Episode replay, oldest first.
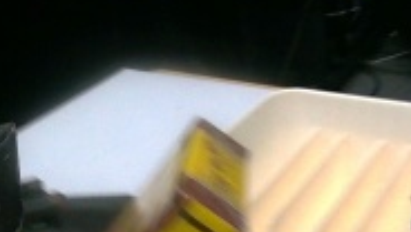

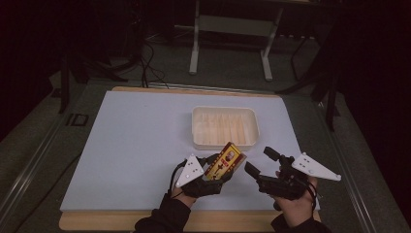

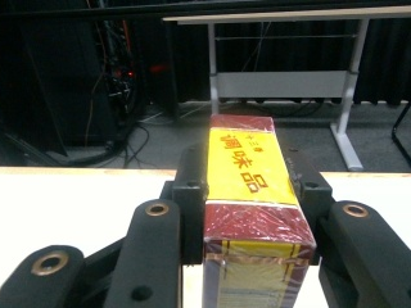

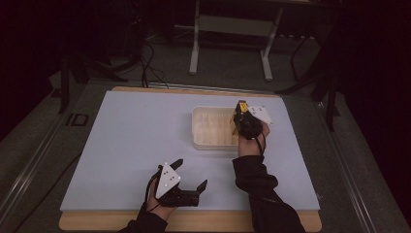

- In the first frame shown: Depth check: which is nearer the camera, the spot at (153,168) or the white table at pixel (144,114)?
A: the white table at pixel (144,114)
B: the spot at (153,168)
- B
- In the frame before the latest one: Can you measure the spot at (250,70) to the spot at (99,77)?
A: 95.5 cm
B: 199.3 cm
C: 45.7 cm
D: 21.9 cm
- A
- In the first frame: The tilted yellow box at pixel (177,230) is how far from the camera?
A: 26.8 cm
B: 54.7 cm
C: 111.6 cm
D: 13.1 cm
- D
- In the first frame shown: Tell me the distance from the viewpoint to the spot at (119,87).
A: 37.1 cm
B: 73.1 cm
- B
